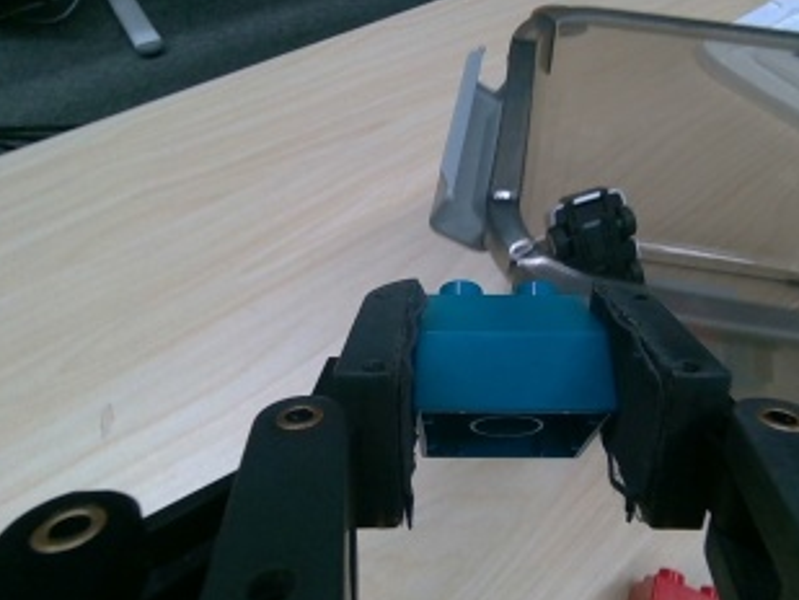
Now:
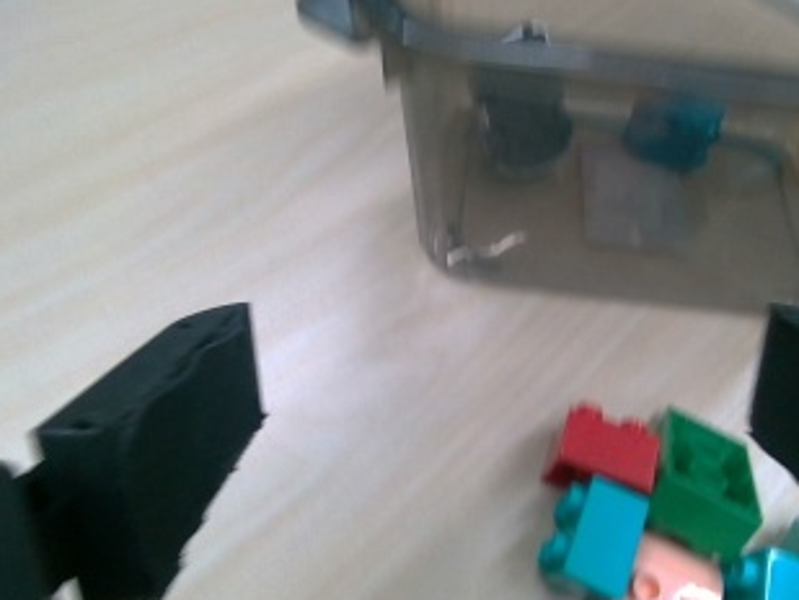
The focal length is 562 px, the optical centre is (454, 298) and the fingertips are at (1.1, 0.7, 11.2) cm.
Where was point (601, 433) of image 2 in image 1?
[684, 596]
